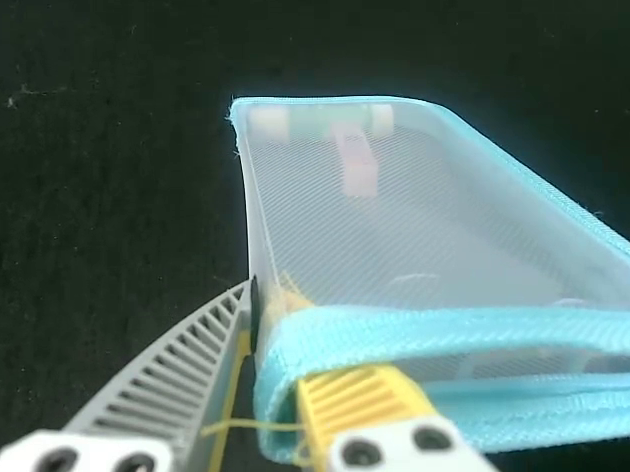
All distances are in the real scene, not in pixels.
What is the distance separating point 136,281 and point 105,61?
0.505 feet

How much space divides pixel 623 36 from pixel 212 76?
0.976ft

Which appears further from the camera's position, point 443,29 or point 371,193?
point 443,29

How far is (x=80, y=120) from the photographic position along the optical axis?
0.919ft

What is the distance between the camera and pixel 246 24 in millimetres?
317

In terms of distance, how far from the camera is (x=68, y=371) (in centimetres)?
23.2

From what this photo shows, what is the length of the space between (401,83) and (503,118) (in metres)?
0.071

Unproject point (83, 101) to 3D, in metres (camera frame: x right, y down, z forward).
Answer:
(-0.147, -0.086, 0.286)

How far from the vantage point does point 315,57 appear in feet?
1.025

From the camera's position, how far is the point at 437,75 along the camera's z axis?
31.3 cm

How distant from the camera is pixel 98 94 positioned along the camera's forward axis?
0.946 ft

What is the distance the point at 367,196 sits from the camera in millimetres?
235

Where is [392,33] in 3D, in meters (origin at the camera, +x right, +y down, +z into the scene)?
(0.055, -0.143, 0.323)

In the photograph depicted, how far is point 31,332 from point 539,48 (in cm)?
36.9

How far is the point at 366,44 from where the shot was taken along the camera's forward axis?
318 mm

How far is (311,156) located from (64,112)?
0.530ft

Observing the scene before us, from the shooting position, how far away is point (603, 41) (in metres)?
0.330

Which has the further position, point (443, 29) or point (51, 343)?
point (443, 29)

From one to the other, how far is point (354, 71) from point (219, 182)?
0.123m

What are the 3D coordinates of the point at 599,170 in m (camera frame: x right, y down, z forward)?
(0.181, -0.042, 0.294)
